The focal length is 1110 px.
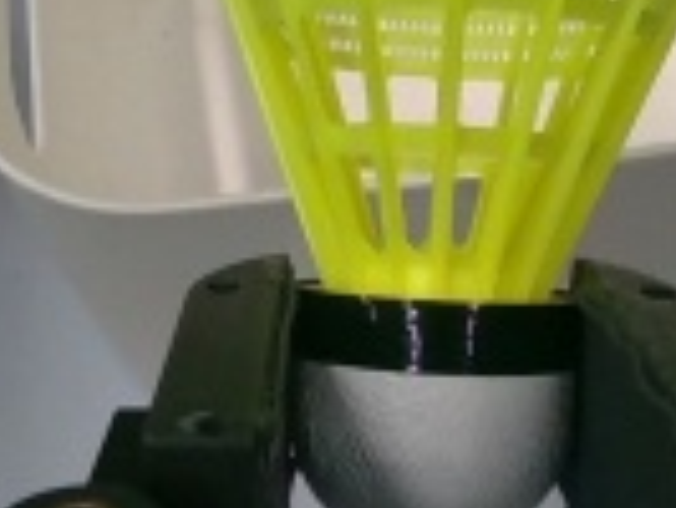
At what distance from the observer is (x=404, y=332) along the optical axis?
0.294 ft

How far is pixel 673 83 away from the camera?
354 mm

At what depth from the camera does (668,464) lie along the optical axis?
75mm

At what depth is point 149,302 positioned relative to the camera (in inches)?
8.21

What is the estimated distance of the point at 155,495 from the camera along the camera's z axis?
0.236ft

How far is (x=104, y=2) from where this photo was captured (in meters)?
0.32

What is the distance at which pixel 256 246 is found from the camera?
185 mm

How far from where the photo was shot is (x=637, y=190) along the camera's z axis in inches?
7.33

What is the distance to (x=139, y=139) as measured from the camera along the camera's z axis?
1.059 ft
